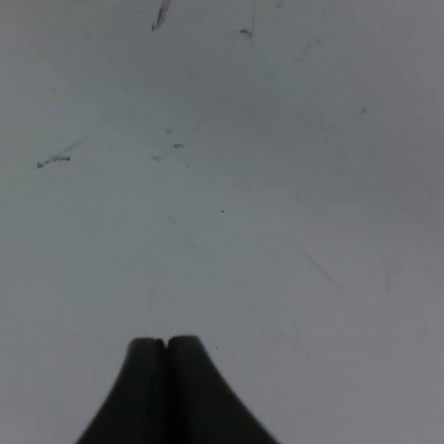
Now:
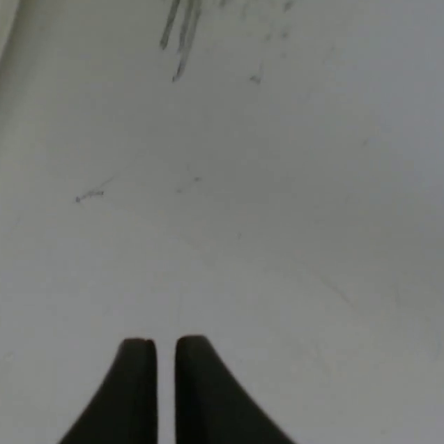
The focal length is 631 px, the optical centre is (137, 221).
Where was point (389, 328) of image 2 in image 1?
[370, 317]
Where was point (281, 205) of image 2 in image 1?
[266, 181]
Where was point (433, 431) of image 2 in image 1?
[406, 423]
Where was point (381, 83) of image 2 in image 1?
[385, 43]
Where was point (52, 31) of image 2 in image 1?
out of view
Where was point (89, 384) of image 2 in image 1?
[51, 376]
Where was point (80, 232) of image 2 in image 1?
[42, 207]
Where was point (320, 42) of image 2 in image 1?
out of view
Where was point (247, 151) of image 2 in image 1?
[233, 117]
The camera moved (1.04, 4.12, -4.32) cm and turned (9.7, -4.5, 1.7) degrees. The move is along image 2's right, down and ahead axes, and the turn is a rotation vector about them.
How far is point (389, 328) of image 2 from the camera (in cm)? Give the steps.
Same point in image 1: (370, 317)
Lens distortion: small
Corrected for the turn = (370, 317) rotated by (-9.7, 4.5, -1.7) degrees = (444, 427)
Parallax in y = 427 - 328 = 99 px
Pixels from centre = 427 - 221 = 206 px
Depth = (focal length · move down - pixels from centre · move ahead) / parallax = (631 · 4.12 - 206 · (-4.32)) / 99 = (2599.72 - (-889.92)) / 99 = 3489.64 / 99 = 35.2 cm
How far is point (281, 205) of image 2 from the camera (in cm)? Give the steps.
Same point in image 1: (266, 181)
Lens distortion: small
Corrected for the turn = (266, 181) rotated by (-9.7, 4.5, -1.7) degrees = (320, 284)
Parallax in y = 284 - 205 = 79 px
Pixels from centre = 284 - 221 = 63 px
Depth = (focal length · move down - pixels from centre · move ahead) / parallax = (631 · 4.12 - 63 · (-4.32)) / 79 = (2599.72 - (-272.16)) / 79 = 2871.88 / 79 = 36.4 cm
